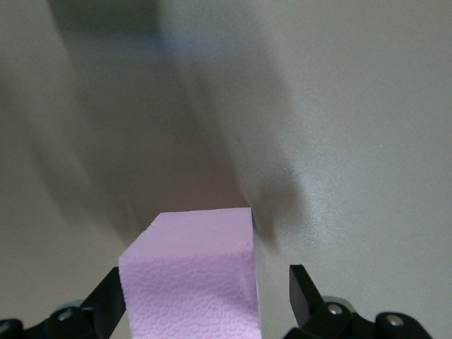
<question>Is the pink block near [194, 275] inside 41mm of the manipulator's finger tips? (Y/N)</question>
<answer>N.</answer>
